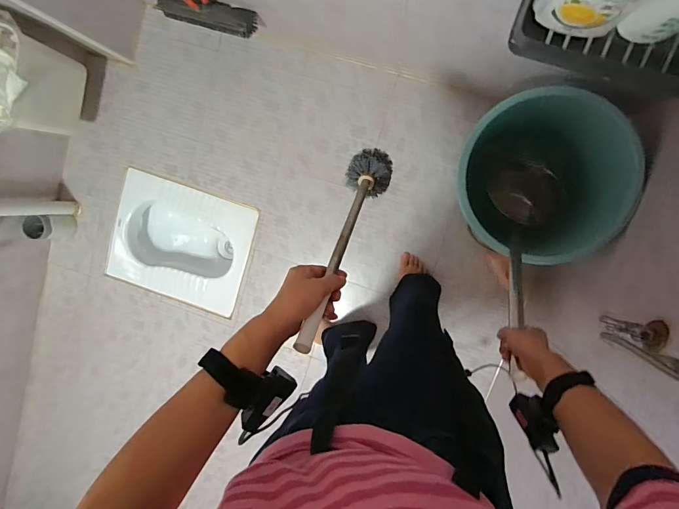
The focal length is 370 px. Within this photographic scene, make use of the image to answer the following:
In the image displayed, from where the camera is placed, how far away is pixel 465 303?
119.6 cm

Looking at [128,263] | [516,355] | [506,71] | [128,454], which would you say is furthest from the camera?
[128,263]

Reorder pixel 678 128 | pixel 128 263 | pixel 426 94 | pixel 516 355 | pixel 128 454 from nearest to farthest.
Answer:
pixel 128 454, pixel 516 355, pixel 678 128, pixel 426 94, pixel 128 263

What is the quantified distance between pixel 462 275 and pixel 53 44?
1442 millimetres

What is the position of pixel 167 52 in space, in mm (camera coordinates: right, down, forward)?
(-564, -662, 1223)

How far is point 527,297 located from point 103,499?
3.739 feet

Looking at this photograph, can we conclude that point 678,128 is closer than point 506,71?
Yes

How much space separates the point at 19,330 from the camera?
1.34 m

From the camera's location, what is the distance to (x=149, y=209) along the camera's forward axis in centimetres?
135.3

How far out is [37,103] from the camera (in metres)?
0.99

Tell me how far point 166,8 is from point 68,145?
1.850 feet

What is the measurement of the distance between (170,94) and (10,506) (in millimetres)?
1664

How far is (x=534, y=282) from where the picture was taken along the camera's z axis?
1114 mm

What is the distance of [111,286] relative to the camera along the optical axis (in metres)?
1.36

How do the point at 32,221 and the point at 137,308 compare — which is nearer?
the point at 32,221

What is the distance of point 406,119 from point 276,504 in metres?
1.09

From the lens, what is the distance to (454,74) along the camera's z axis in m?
1.01

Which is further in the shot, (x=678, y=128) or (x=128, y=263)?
(x=128, y=263)

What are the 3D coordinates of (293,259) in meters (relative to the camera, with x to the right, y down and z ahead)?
(-0.151, 0.016, 1.227)

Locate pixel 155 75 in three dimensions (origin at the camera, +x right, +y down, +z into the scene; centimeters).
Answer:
(-61.3, -59.9, 124.5)

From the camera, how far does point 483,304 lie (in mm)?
1166

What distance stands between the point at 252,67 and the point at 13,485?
5.919 feet

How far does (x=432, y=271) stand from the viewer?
122.1cm
